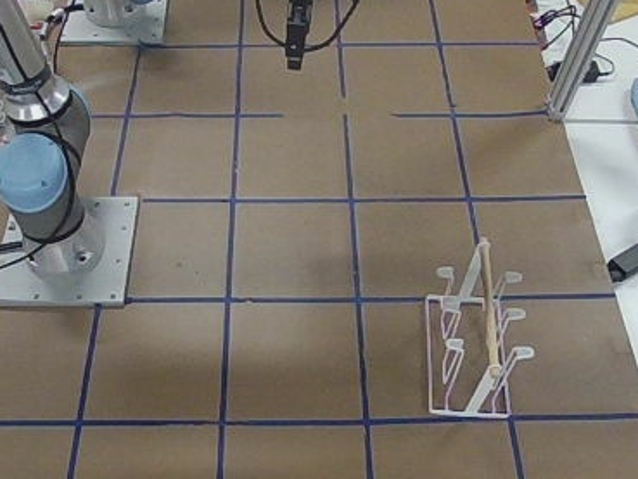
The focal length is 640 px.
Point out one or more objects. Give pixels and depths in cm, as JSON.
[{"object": "white cup rack", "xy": [467, 350], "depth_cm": 111.8}]
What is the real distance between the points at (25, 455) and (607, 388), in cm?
97.7
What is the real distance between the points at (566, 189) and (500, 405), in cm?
52.0
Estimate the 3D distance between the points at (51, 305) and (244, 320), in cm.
36.1
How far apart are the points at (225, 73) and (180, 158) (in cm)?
28.6
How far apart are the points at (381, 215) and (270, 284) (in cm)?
27.2
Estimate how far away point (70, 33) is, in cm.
153.2
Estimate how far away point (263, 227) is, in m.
1.264
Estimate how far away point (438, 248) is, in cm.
123.0
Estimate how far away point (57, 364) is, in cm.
111.9
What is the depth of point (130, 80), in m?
1.479
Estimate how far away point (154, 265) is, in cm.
122.4
